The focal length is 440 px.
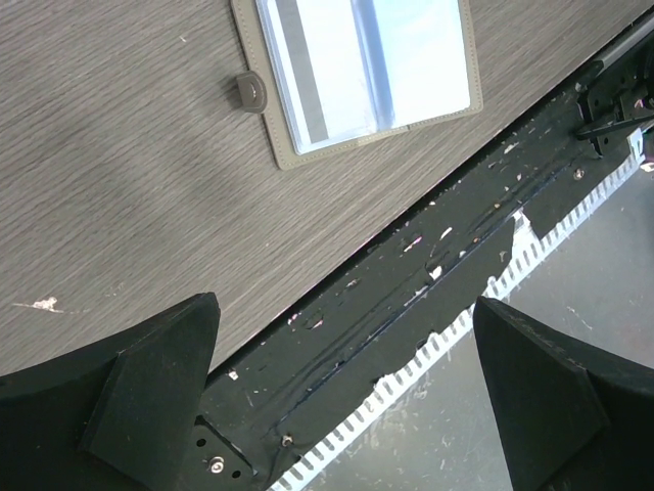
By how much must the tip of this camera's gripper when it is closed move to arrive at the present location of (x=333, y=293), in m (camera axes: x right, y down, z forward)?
(0.000, 0.016, 0.177)

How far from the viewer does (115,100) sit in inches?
9.62

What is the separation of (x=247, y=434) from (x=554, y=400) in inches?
10.82

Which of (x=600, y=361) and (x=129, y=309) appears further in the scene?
(x=129, y=309)

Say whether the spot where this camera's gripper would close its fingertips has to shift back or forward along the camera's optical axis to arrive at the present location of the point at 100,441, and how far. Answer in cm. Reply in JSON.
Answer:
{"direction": "back", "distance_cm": 6.7}

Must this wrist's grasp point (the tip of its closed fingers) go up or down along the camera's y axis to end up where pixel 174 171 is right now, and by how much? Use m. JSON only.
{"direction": "up", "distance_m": 0.062}

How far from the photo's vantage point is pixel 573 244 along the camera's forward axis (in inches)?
16.75

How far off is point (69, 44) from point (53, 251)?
108 millimetres

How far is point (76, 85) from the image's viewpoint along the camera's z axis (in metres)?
0.236

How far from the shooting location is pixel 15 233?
0.787ft

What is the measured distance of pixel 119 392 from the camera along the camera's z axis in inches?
3.49

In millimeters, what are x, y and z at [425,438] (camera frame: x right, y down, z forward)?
(90, 176, 396)

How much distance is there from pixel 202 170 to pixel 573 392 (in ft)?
0.776

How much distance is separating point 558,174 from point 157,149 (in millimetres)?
337

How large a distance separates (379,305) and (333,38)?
0.194 meters

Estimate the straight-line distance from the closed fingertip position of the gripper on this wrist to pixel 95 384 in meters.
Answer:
0.083

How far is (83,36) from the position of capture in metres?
0.232

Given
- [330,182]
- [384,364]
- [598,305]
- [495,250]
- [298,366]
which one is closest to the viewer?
[330,182]

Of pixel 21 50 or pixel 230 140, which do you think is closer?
pixel 21 50

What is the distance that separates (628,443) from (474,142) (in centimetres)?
31.6

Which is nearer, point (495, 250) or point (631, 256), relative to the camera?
point (495, 250)

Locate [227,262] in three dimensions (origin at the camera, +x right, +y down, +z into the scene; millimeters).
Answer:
(-64, 11, 289)

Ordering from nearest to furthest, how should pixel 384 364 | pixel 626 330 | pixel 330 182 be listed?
pixel 330 182 < pixel 384 364 < pixel 626 330

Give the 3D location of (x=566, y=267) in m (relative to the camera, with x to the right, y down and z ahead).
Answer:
(0.241, 0.022, 0.428)

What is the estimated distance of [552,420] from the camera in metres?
0.089

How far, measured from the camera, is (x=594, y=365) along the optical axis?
81 millimetres

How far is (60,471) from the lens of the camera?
7.2cm
